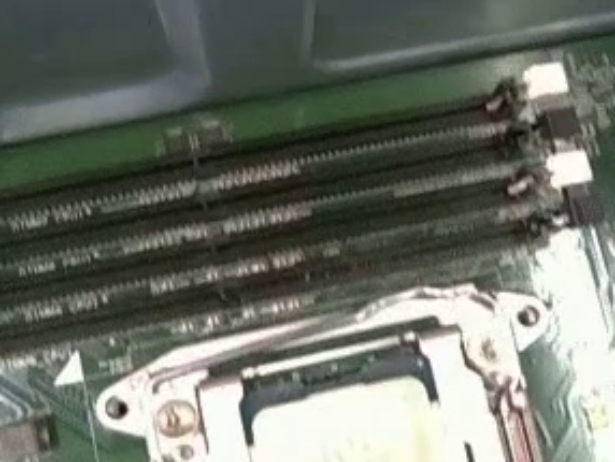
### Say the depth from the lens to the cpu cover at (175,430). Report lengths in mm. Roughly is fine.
Depth: 182 mm.

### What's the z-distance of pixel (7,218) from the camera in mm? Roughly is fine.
I'd say 192 mm.

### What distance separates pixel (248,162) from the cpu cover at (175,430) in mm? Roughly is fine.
The distance is about 62 mm.

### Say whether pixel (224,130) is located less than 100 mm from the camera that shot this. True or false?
false

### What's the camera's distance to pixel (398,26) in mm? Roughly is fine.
About 182 mm.

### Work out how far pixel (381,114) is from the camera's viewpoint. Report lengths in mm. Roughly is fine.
I'd estimate 199 mm.

